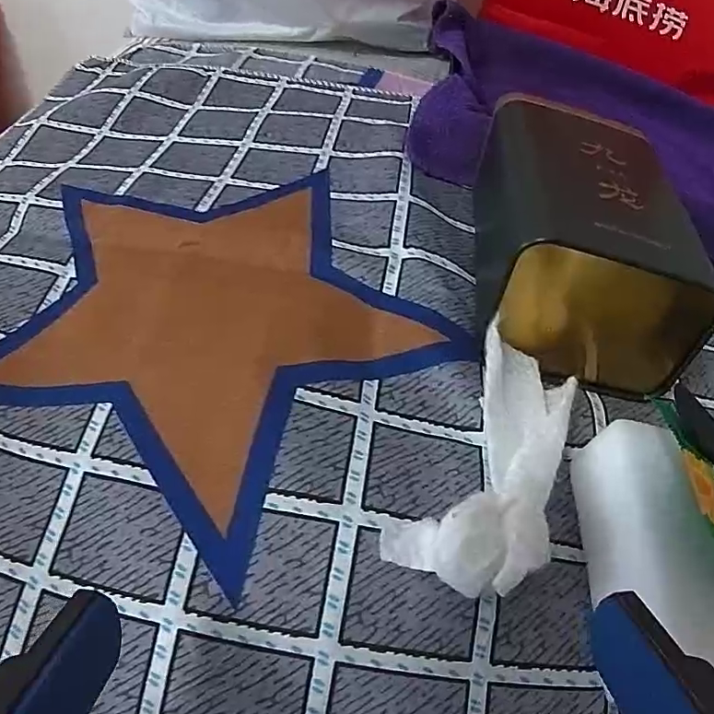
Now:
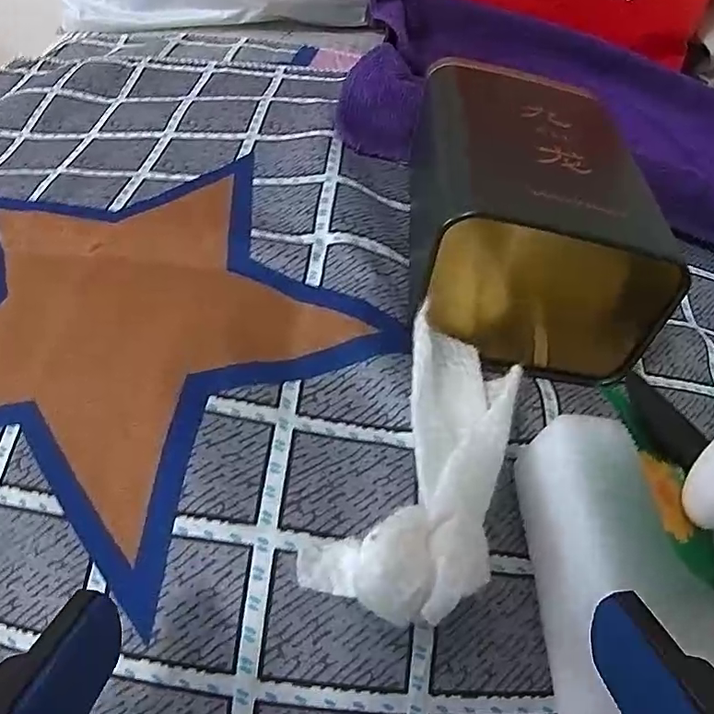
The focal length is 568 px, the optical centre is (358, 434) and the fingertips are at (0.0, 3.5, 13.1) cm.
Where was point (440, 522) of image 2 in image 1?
[509, 506]
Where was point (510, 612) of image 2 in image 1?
[563, 593]
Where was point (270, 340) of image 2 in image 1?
[351, 341]
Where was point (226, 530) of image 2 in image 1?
[314, 507]
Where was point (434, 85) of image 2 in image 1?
[502, 118]
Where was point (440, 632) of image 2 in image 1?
[503, 607]
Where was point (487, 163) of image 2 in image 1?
[555, 195]
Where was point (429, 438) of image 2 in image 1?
[499, 434]
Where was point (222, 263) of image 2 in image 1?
[305, 268]
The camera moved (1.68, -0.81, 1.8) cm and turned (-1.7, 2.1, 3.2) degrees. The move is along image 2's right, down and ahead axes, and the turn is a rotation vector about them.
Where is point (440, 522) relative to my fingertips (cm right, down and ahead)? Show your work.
Match in image 1: (509, 506)
Lens distortion: small
With the camera's turn undone = (509, 506) rotated by (1.7, -2.1, -3.2) degrees = (490, 481)
Shift in x = 490 − 440 = 50 px
Pixels from centre = 490 − 358 = 132 px
Depth = (focal length × move right − pixels from centre × move ahead) / shift = (568 × 1.68 − 132 × 1.8) / 50 = (954.24 − 237.6) / 50 = 716.64 / 50 = 14.3 cm
Right of the camera = (x − centre x) × depth / focal length = (440 − 358) × 14.3 / 568 = 2.1 cm
Down from the camera = (y − centre y) × depth / focal length = (522 − 434) × 14.3 / 568 = 2.2 cm
From the fingertips = (right, down, depth) − fingertips = (2.1, 2.2, 14.3) − (0.0, 3.5, 13.1) = (2.1, -1.3, 1.2) cm
Between the fingers? no
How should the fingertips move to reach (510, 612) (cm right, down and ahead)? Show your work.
Match in image 1: (563, 593)
Lens distortion: large, but it has little effect on this depth
With the camera's turn undone = (563, 593) rotated by (1.7, -2.1, -3.2) degrees = (546, 562)
Shift in y = 562 − 612 = -50 px
Pixels from centre = 562 − 434 = 128 px
Depth = (focal length × move down − pixels from centre × move ahead) / shift = (568 × (-0.81) − 128 × 1.8) / (-50) = (-460.08 − 230.4) / (-50) = -690.48 / (-50) = 13.8 cm
Right of the camera ≈ 3.9 cm
Down from the camera ≈ 4.6 cm
From the fingertips = (right, down, depth) − fingertips = (3.9, 4.6, 13.8) − (0.0, 3.5, 13.1) = (3.9, 1.1, 0.7) cm
Between the fingers? maybe
